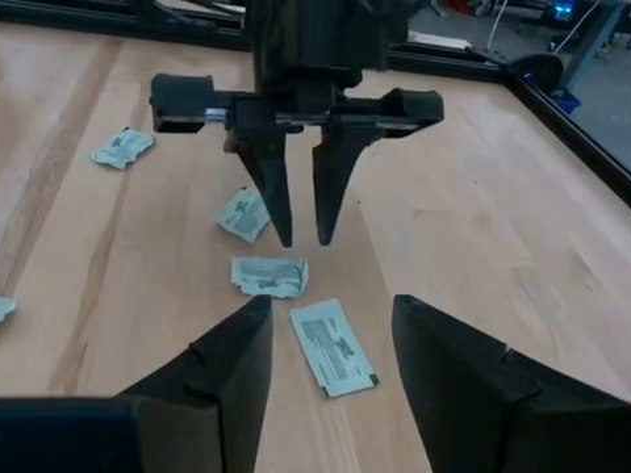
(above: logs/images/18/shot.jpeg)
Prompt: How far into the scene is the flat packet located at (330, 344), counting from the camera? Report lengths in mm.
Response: 254

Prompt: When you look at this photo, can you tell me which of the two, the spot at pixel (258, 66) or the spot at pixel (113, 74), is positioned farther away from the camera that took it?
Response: spot at pixel (113, 74)

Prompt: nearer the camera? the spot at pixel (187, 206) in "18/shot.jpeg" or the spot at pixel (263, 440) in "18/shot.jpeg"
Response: spot at pixel (263, 440) in "18/shot.jpeg"

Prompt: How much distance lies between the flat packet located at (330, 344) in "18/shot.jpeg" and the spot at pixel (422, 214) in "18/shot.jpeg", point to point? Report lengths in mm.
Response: 165

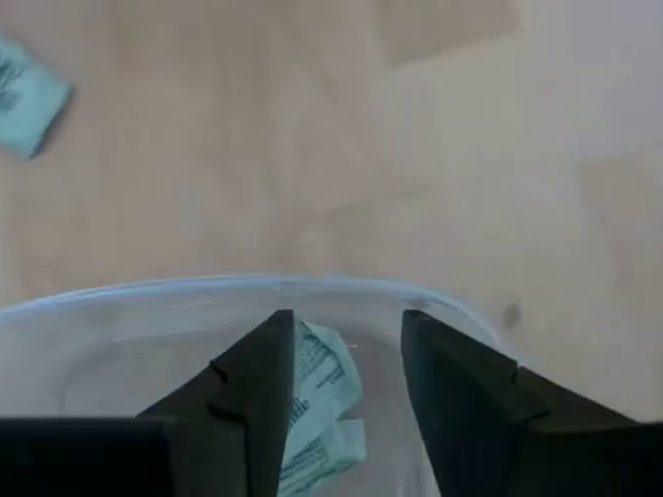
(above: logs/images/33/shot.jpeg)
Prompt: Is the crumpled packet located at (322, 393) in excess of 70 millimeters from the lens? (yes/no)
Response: yes

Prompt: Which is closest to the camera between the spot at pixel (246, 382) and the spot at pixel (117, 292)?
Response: spot at pixel (246, 382)

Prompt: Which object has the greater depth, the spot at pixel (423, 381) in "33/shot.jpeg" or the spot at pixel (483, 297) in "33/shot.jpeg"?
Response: spot at pixel (483, 297) in "33/shot.jpeg"

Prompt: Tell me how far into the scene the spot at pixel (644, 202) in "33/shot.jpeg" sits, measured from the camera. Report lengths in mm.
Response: 149

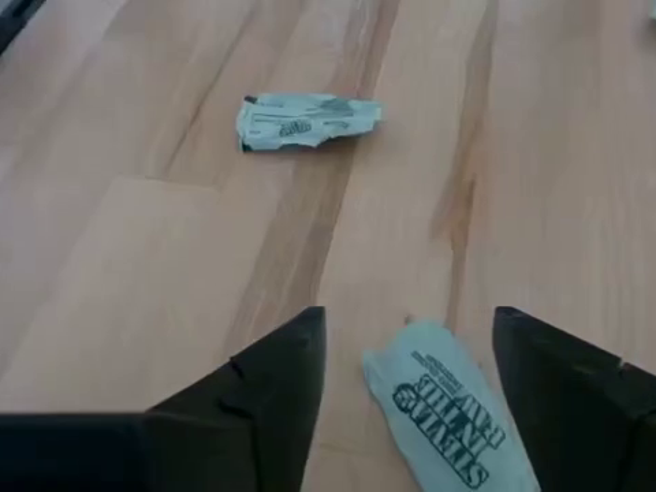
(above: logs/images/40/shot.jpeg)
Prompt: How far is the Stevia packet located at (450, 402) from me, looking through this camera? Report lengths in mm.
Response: 121

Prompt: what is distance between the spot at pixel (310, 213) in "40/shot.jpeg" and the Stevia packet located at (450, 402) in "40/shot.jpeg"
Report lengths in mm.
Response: 80

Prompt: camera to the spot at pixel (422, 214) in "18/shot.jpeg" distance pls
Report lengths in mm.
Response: 370

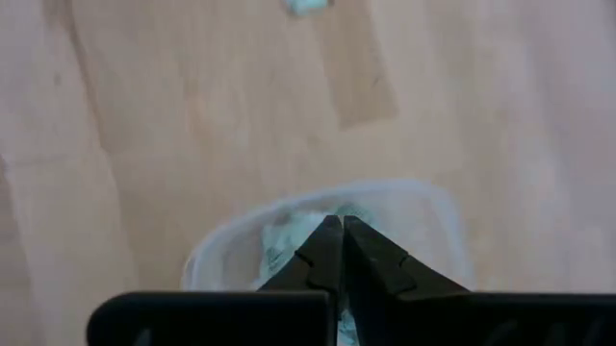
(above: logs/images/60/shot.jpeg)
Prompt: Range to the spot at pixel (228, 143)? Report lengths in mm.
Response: 189

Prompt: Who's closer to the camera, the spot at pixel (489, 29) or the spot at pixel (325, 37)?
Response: spot at pixel (325, 37)

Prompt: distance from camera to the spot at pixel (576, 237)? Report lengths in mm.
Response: 261

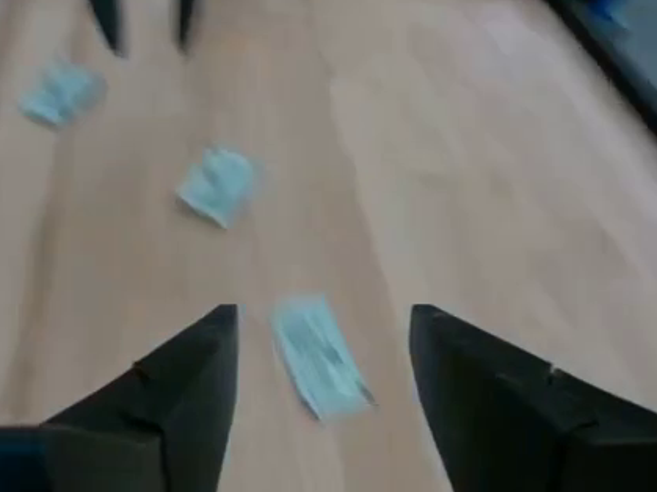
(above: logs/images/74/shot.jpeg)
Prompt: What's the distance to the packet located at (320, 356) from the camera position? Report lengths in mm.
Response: 263

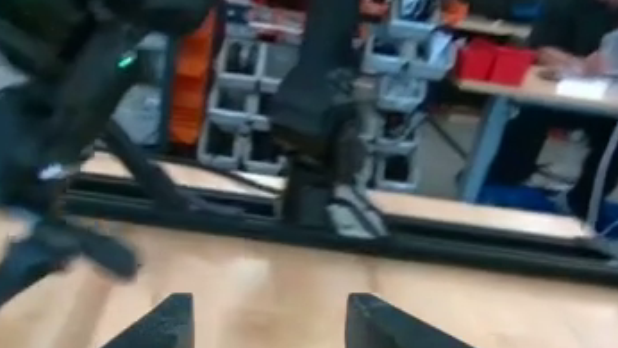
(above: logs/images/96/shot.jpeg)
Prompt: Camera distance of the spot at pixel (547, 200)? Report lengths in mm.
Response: 2831

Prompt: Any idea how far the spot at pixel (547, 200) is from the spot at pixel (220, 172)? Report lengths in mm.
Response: 2414

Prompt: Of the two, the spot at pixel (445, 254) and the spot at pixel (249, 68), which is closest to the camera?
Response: spot at pixel (445, 254)

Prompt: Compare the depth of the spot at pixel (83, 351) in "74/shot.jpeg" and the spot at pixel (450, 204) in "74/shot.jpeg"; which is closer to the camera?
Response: spot at pixel (83, 351) in "74/shot.jpeg"

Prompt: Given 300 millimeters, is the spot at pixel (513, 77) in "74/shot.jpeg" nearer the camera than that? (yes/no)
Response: no

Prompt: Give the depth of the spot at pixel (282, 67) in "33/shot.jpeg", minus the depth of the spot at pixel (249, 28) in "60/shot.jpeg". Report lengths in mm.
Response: -46

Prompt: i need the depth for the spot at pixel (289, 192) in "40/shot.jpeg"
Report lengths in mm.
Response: 168

